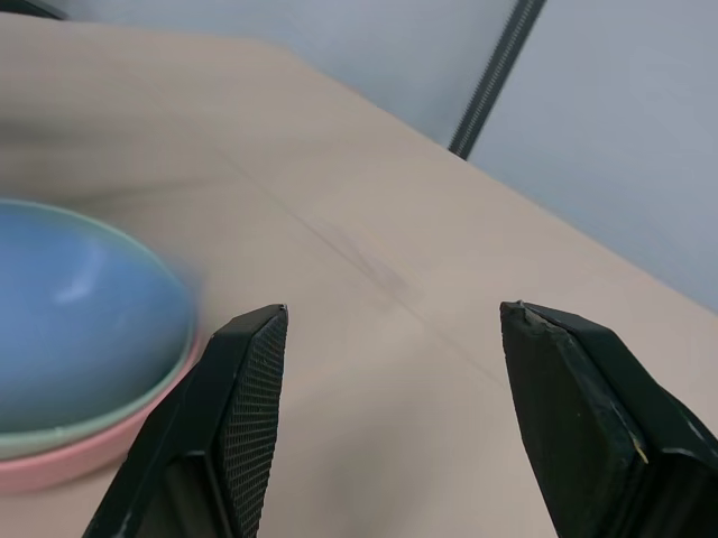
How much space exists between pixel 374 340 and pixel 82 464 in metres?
0.198

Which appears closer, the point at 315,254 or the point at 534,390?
the point at 534,390

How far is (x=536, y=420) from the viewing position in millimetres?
82

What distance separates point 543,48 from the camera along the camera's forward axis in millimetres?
807

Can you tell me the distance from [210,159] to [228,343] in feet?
1.376

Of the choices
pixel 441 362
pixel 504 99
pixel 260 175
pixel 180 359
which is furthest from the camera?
pixel 504 99

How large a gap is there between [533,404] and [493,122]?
0.890 metres

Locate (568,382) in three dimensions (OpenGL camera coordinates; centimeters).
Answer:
(3.3, -1.8, -6.8)

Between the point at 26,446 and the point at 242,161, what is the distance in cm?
36.5

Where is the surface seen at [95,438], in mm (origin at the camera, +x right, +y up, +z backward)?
(-97, -64, -165)

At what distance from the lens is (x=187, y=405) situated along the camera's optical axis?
0.209ft

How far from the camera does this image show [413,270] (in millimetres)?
414

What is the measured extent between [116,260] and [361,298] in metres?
0.181

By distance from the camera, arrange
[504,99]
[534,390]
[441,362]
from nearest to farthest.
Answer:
[534,390] < [441,362] < [504,99]

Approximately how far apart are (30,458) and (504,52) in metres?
0.921

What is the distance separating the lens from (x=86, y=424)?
0.162m

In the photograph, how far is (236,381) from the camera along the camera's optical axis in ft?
0.220

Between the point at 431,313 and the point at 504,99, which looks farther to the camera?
the point at 504,99

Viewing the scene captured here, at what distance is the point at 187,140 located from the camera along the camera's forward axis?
471 mm

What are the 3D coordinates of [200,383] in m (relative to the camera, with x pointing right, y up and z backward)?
(-0.023, -0.018, -0.067)

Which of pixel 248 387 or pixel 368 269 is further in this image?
pixel 368 269

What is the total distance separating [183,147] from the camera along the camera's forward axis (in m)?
0.457

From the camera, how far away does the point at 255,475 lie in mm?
75
